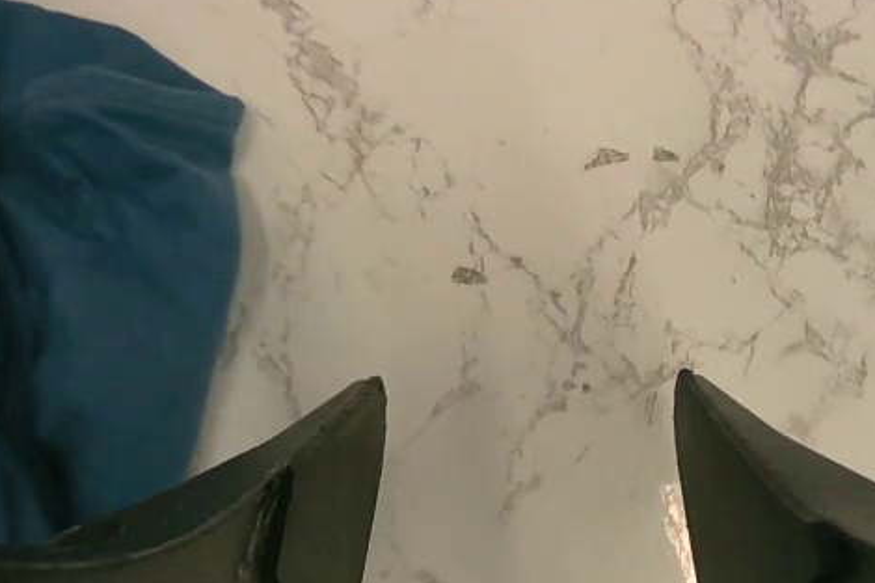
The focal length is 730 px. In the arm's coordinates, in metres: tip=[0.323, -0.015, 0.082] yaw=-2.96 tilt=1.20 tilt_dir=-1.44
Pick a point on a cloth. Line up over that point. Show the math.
Cloth: at (84, 216)
Going straight down, the gripper lands at: (502, 440)
Error right in the picture ≈ -0.113 m
Error up in the picture ≈ 0.052 m
Picture right, in the arm's axes = (cos(yaw), sin(yaw)) = (cos(-2.96), sin(-2.96)) = (-0.984, -0.181)
Picture up, in the arm's axes = (-sin(yaw), cos(yaw)) = (0.181, -0.984)
Move = error right · picture right + error up · picture up = -0.113 · (-0.984, -0.181) + 0.052 · (0.181, -0.984) = (0.121, -0.031) m
Target = tip + move = (0.323, -0.015) + (0.121, -0.031) = (0.444, -0.046) m
Length of the move = √(0.121² + (-0.031)²) = 0.125 m
Lined up to begin with (within 0.02 m)? 0.125 ≥ 0.02, so no
